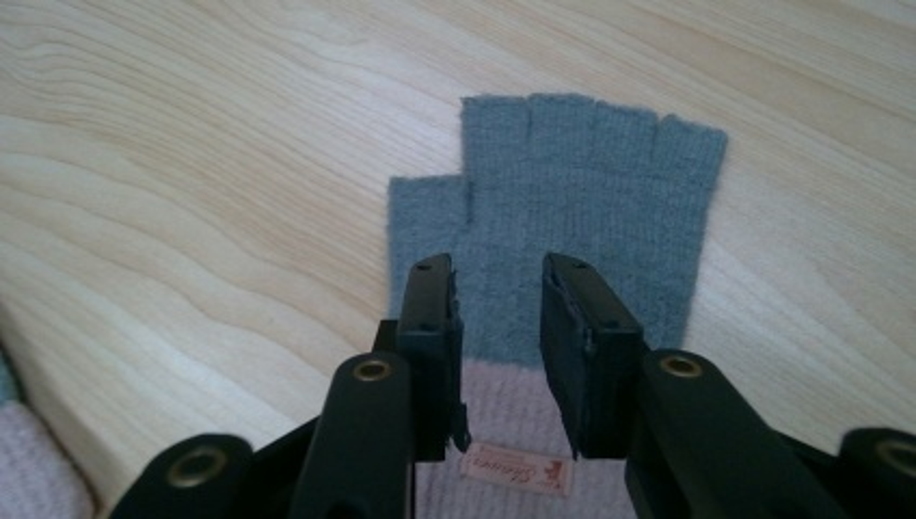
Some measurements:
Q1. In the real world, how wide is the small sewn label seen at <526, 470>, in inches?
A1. 0.5 inches

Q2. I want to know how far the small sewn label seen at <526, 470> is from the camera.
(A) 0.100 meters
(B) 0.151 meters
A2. (B) 0.151 meters

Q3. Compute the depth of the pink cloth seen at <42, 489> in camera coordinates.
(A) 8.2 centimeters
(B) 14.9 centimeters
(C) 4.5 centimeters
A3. (B) 14.9 centimeters

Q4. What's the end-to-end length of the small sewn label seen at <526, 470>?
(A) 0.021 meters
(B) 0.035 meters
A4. (B) 0.035 meters

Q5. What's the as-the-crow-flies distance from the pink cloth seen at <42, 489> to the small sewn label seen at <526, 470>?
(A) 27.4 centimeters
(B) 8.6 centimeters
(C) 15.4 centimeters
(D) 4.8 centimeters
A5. (C) 15.4 centimeters

